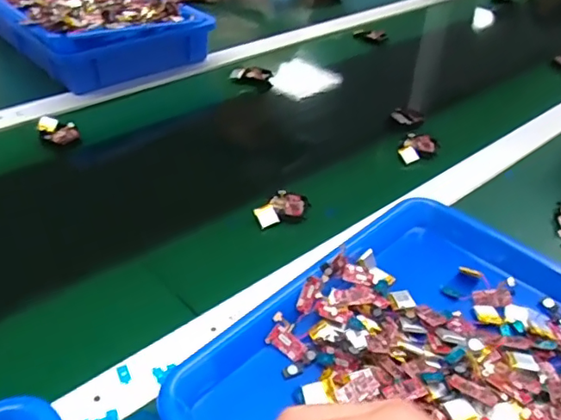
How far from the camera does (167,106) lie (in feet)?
2.574

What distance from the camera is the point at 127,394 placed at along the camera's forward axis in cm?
37.7

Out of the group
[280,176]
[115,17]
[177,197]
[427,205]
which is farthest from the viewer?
[280,176]

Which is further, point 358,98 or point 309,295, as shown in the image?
point 358,98

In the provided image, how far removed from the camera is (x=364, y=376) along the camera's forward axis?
0.358 metres

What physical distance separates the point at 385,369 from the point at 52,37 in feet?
1.853

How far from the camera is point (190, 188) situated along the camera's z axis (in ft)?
3.621

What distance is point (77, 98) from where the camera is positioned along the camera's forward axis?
0.714 meters

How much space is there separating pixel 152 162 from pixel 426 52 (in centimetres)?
68.6

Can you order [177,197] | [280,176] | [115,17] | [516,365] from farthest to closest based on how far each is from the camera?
[280,176] → [177,197] → [115,17] → [516,365]

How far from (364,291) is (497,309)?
115 mm

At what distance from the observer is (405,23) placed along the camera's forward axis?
3.998 ft

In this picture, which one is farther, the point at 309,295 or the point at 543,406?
the point at 309,295

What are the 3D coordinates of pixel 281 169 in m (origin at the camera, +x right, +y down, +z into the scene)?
(0.002, -0.101, 1.353)

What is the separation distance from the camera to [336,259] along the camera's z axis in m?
0.446

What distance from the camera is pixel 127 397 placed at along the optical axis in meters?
0.375

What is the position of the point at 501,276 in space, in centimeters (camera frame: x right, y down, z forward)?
(19.9, 6.0, 48.1)

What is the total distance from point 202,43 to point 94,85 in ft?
0.572

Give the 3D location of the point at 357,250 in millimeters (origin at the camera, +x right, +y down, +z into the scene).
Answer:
(70, 37, 489)

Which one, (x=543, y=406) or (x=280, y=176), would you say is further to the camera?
(x=280, y=176)

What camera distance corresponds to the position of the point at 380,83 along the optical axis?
4.433 feet

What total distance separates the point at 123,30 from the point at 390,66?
77.3cm

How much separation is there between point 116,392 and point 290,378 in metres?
0.124
